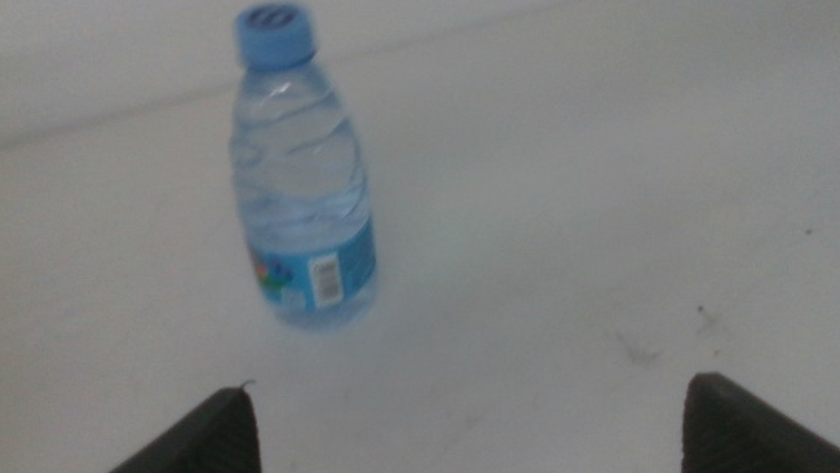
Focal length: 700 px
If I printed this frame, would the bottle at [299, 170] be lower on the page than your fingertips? no
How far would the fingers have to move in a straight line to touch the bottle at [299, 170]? 22.1 cm
